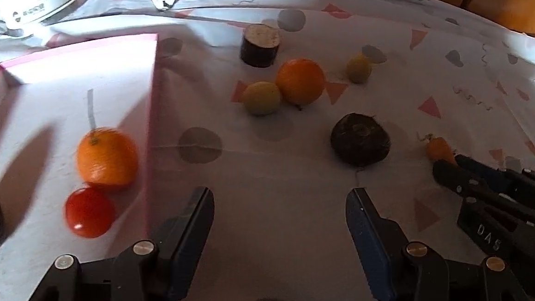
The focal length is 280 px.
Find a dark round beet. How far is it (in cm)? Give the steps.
Location: (359, 140)
Edges: (339, 121), (379, 161)
Span in the image = sqrt((379 - 339)^2 + (161 - 121)^2) = 57 px
Actual span: about 4.1 cm
Distance from the camera = focal length * actual span / span in the image = 280 * 4.1 / 57 = 20.1 cm
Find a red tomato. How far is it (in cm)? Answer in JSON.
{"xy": [87, 209], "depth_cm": 12.0}
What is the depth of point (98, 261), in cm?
6.6
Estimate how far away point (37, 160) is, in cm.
15.2
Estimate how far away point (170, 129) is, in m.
0.192
